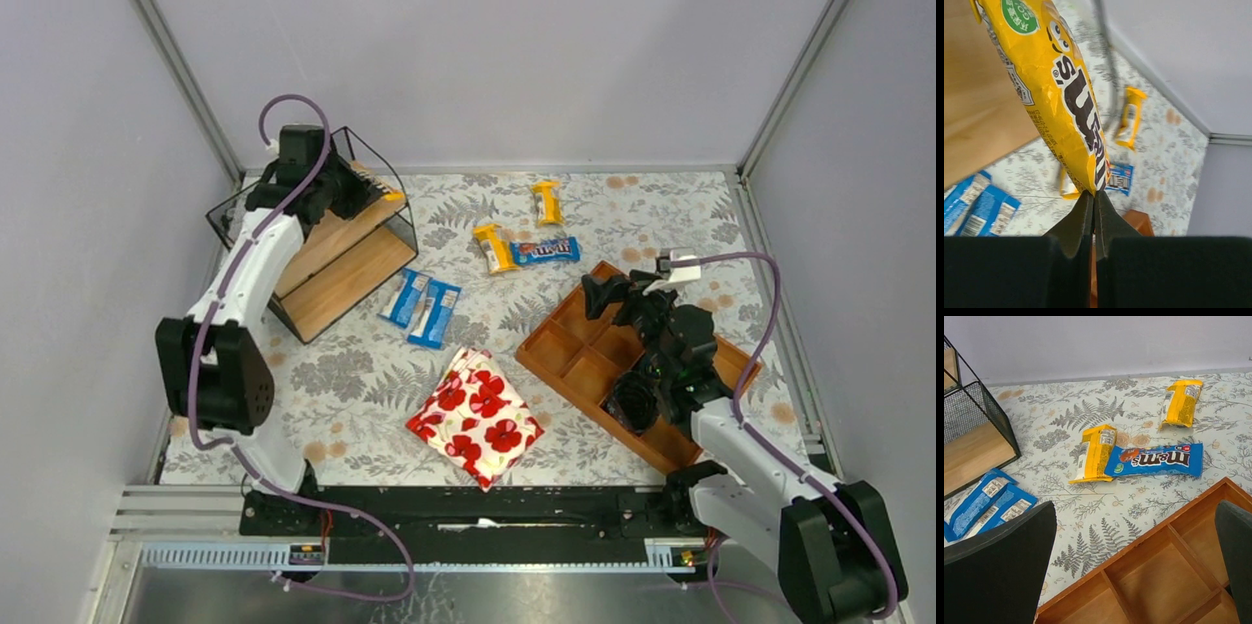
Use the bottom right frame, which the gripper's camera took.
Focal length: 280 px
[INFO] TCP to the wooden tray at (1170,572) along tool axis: 3.1 centimetres
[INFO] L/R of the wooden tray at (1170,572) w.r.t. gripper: Right
